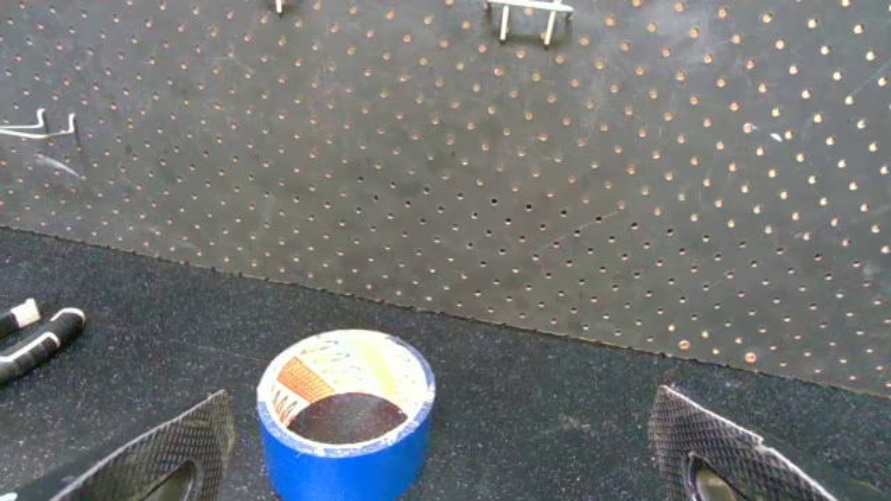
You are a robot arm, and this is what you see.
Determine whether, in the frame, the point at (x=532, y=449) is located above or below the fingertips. Below
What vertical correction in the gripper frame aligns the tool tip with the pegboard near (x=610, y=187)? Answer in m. Down 0.04 m
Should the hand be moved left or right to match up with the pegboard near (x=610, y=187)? Right
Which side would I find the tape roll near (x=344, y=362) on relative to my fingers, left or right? Left
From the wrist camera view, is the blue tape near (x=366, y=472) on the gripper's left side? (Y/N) Y
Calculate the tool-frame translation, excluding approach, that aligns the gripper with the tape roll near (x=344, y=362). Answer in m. Left 0.06 m, down 0.11 m
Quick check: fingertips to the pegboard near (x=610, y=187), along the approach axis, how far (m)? 0.23 m
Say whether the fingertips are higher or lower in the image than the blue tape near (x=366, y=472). Higher
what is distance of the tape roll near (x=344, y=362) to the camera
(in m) 0.27 m
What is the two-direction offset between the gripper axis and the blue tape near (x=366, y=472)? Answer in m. Left 0.04 m, down 0.11 m
